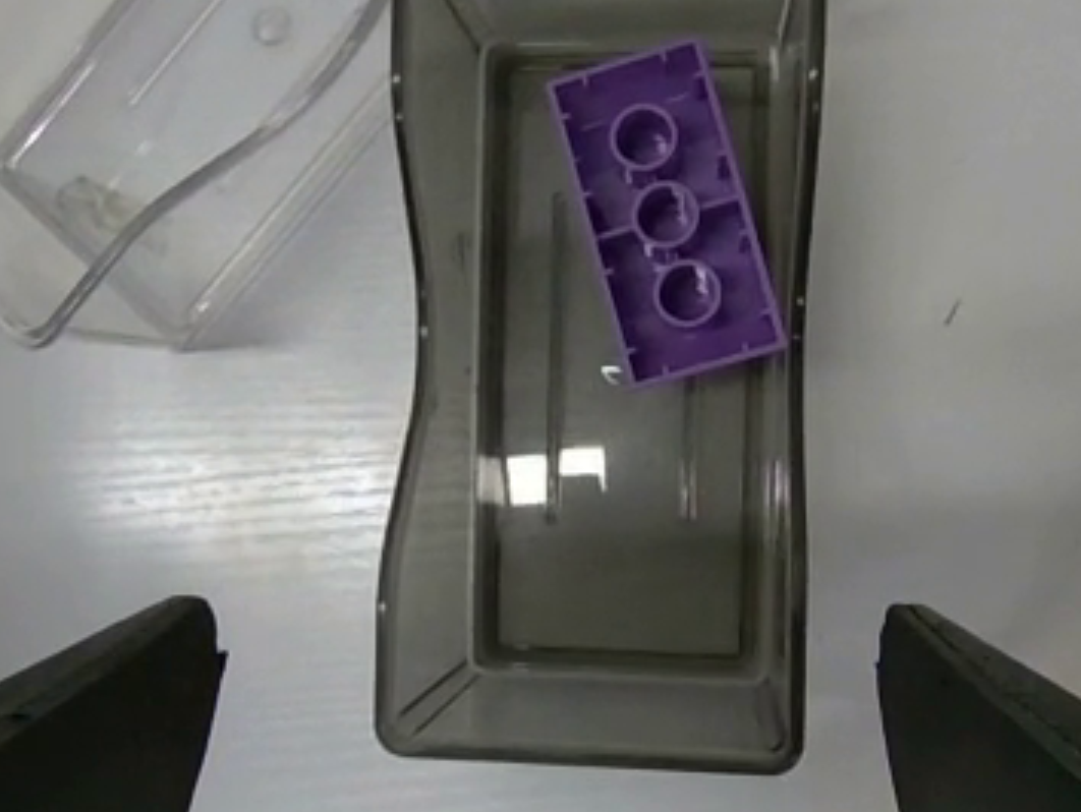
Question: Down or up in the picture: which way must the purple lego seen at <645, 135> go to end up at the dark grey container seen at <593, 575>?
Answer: Down.

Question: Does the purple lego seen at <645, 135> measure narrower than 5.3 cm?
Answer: Yep.

